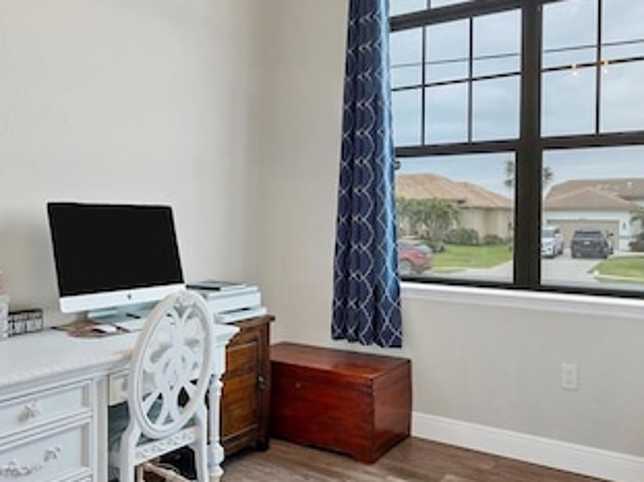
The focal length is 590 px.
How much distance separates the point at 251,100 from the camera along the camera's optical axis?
3.39 metres

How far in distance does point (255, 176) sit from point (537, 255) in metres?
1.61

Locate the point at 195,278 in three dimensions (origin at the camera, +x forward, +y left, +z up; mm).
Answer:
(3096, 665, -187)

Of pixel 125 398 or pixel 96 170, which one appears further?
pixel 96 170

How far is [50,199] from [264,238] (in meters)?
1.41

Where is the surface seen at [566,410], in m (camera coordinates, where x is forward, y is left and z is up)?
(2.79, -1.12, -0.77)

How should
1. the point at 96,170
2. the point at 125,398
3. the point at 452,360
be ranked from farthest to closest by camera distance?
the point at 452,360 → the point at 96,170 → the point at 125,398

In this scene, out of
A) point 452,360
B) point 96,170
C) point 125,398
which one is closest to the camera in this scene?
point 125,398

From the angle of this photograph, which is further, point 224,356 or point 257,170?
point 257,170

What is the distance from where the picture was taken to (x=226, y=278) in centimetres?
329

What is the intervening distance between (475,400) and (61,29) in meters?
2.55

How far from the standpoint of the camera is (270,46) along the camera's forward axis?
349cm

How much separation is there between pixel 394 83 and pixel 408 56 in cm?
17

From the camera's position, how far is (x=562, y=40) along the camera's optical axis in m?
2.84

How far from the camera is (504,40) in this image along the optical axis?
9.80 feet

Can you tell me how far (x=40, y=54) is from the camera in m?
2.27

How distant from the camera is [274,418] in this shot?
3.11 meters

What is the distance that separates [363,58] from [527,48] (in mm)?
821

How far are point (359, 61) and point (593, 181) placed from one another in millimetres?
1313

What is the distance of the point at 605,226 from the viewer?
280 cm

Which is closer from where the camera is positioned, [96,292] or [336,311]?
[96,292]

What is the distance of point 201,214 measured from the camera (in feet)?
10.2

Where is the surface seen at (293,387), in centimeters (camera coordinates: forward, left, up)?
(305, 15, -74)
